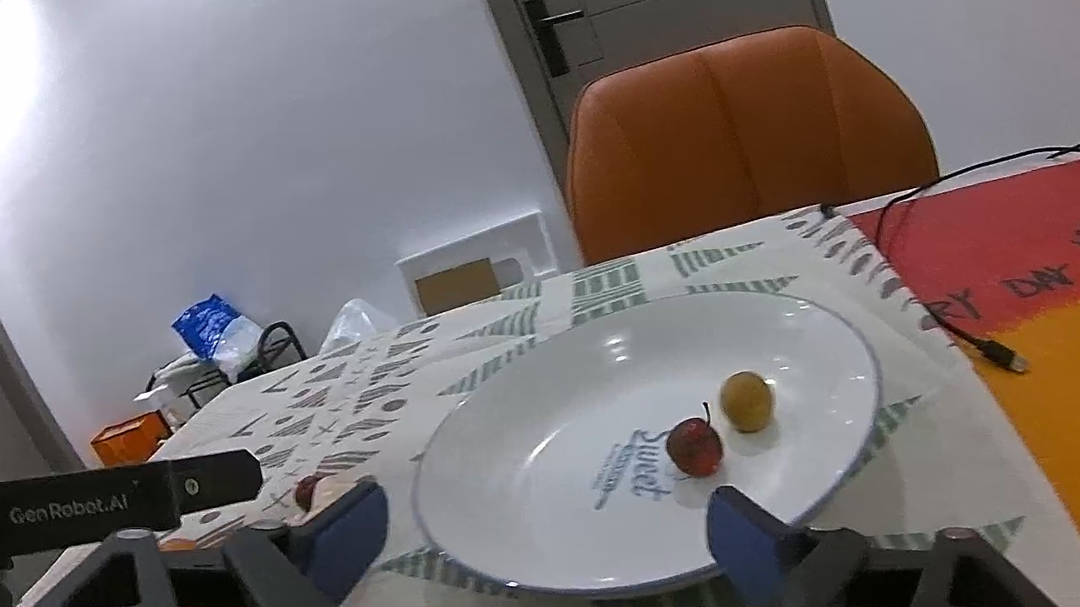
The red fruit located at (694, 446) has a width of 2.2 cm.
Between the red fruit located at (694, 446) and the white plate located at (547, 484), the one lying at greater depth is the white plate.
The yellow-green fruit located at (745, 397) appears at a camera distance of 26.9 cm.
